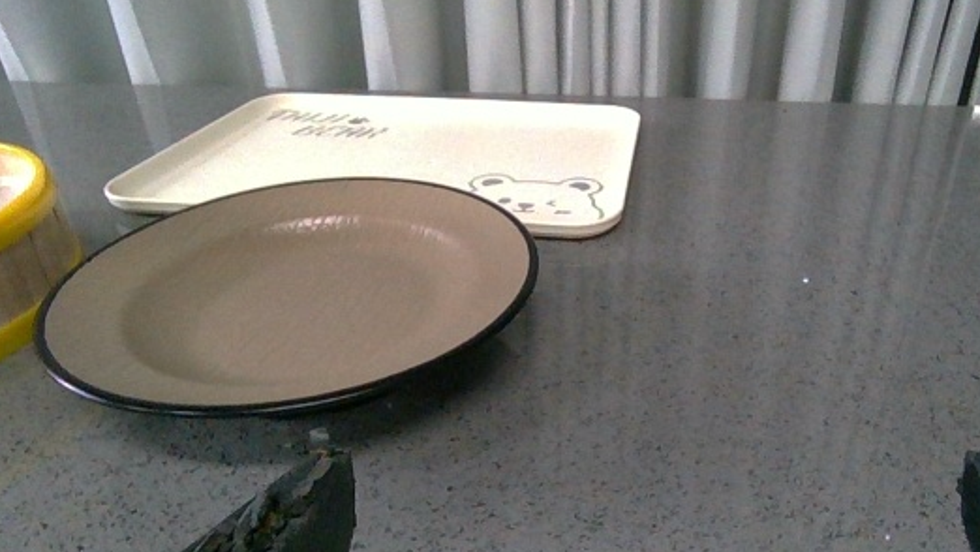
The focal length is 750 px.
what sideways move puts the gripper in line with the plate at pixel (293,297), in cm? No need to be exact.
left: 16 centimeters
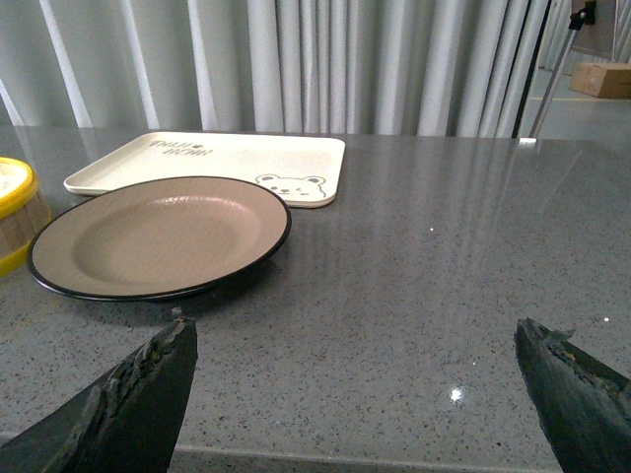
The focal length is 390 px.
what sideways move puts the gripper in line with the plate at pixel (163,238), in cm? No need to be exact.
left: 16 centimeters
